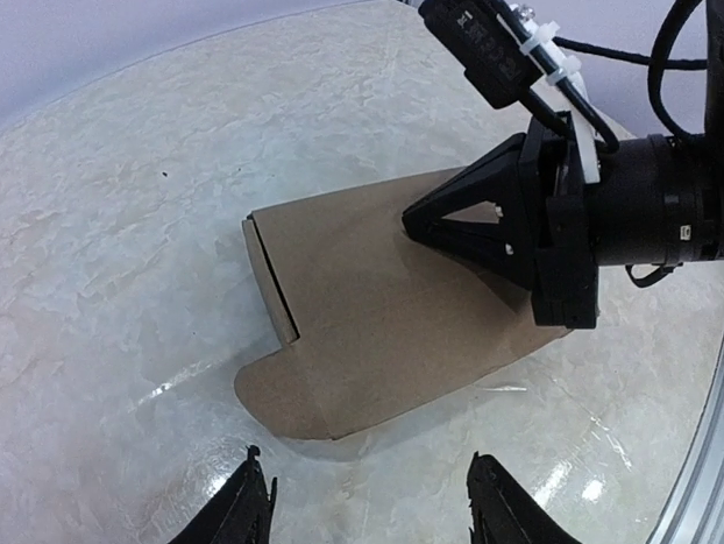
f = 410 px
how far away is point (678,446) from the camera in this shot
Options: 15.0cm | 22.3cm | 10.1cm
22.3cm
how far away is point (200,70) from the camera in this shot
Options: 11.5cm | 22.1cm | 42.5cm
42.5cm
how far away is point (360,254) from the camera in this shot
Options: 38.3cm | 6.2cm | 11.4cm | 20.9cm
20.9cm
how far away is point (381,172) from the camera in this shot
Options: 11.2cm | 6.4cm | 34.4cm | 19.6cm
34.4cm
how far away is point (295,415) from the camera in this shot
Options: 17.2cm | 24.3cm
17.2cm
